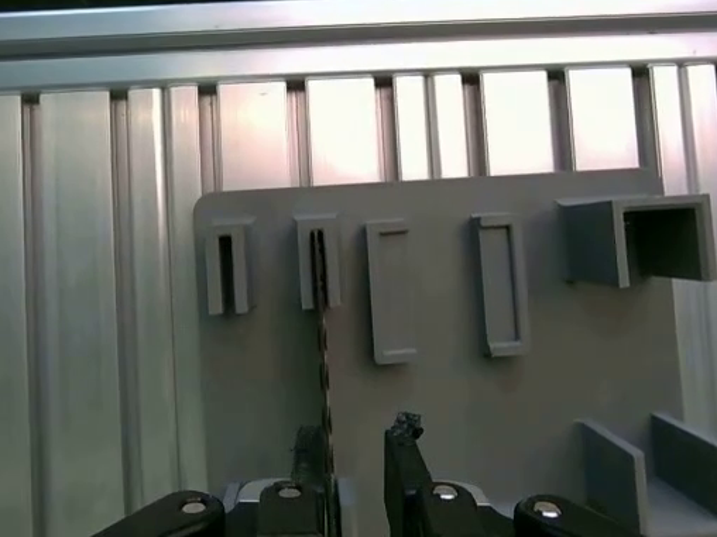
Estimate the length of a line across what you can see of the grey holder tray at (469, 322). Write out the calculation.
Actual span ~ 20.5 cm
Edge pixels: (205, 374), (676, 352)
Span in the image = sqrt((676 - 205)**2 + (374 - 352)**2) = 472 px
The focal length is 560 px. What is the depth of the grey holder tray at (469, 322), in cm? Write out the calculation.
Depth = focal length * actual span / span in the image = 560 * 20.5 / 472 = 24.3 cm
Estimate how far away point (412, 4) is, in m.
0.253
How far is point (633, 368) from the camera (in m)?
0.241
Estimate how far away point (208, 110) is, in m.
0.252
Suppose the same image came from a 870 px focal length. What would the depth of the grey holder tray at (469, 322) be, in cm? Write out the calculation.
Depth = focal length * actual span / span in the image = 870 * 20.5 / 472 = 37.8 cm
